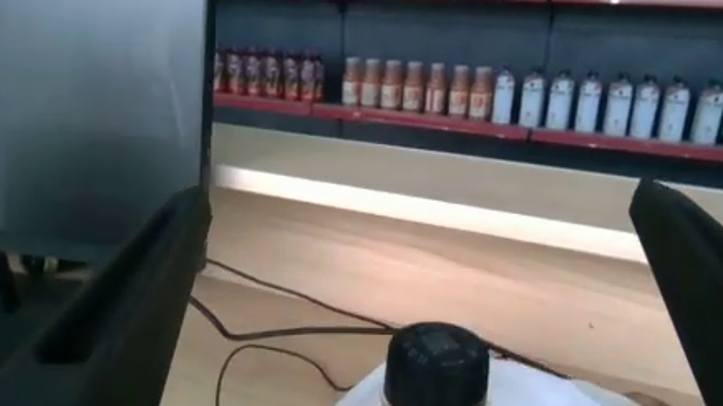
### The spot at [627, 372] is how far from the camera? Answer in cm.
45.3 cm

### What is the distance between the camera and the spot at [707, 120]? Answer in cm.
147.9 cm

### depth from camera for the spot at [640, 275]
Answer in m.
0.426 m

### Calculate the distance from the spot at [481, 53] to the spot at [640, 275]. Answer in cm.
143.8 cm

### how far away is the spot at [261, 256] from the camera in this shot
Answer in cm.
56.2 cm

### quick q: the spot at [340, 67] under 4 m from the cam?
yep

